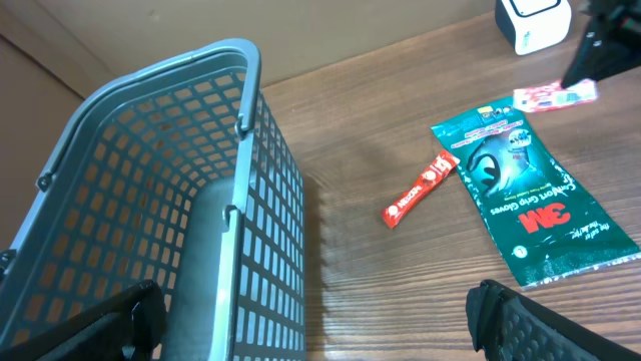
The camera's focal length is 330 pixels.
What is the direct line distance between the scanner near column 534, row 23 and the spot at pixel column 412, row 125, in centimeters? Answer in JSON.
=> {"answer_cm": 26}
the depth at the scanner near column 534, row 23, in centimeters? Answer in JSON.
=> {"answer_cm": 55}
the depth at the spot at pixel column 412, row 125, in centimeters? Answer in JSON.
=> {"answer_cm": 60}
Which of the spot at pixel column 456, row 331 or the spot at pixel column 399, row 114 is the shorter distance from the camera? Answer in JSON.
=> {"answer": "spot at pixel column 456, row 331"}
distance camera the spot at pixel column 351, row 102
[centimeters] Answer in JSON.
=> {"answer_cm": 68}
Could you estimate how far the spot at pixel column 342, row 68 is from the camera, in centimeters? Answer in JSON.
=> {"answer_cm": 74}
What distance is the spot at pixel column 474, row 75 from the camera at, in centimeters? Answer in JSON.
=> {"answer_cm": 61}
